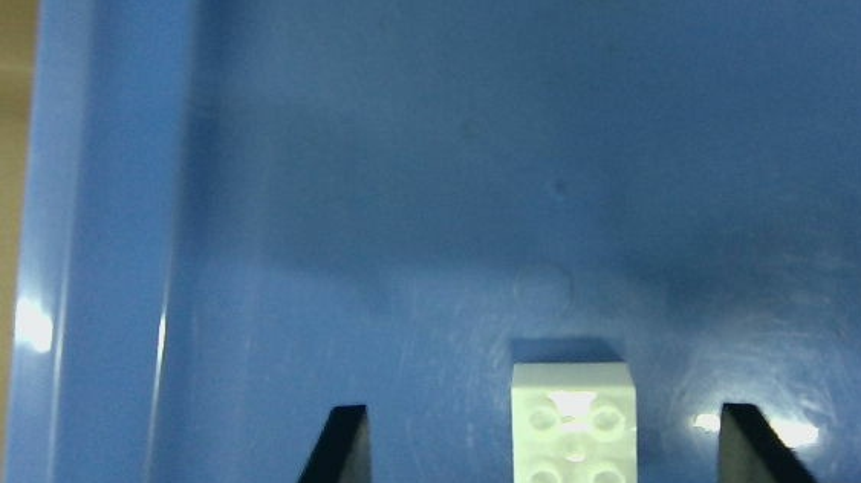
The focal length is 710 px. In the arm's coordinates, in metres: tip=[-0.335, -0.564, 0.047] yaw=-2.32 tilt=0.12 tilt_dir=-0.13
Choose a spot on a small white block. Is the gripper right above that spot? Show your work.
Small white block: pixel (574, 433)
Where the gripper would land: (548, 387)
Gap right in the picture ≈ 0.006 m
Gap up in the picture ≈ -0.012 m
Picture right, in the arm's axes = (cos(yaw), sin(yaw)) = (cos(-2.32), sin(-2.32)) = (-0.681, -0.732)
Picture up, in the arm's axes = (-sin(yaw), cos(yaw)) = (0.732, -0.681)
Move = gap right × picture right + gap up × picture up = 0.006 × (-0.681, -0.732) + (-0.012) × (0.732, -0.681) = (-0.013, 0.004) m
Goal = tip + move = (-0.335, -0.564) + (-0.013, 0.004) = (-0.348, -0.560) m
Length of the move = √((-0.013)² + 0.004²) = 0.014 m
Lined up (within 0.02 m)? 0.014 < 0.02, so yes
